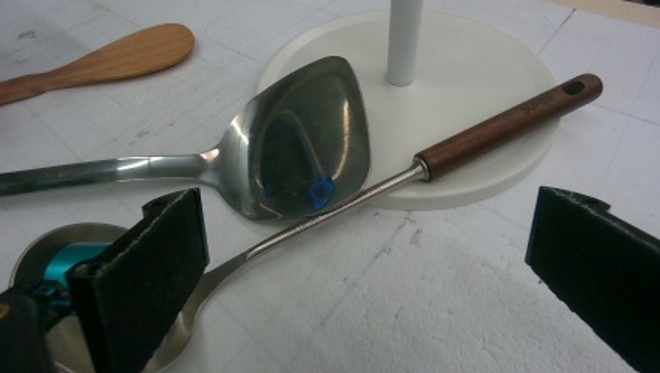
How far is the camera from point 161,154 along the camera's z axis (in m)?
0.226

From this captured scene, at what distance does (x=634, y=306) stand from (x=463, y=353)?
9.1cm

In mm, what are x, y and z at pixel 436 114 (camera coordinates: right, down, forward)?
(68, -46, 215)

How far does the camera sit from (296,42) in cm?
28.0

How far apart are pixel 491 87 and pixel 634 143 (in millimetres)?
89

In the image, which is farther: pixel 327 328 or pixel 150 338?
pixel 327 328

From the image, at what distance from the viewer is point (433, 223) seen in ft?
0.591

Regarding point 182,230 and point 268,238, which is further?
point 268,238

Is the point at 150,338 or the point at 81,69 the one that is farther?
the point at 81,69

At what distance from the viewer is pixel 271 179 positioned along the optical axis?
0.606ft

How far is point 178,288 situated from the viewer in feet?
0.260

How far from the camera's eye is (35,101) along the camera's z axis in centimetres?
27.3

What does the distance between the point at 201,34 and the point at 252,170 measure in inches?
8.16

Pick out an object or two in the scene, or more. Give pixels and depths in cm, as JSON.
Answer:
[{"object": "ladle", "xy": [453, 154], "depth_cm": 17.5}]

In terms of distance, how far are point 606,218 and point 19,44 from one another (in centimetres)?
47.6

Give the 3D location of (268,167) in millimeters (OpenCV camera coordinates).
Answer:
(-34, -10, 186)

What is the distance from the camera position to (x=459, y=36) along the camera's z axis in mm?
269

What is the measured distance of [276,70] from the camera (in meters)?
0.257
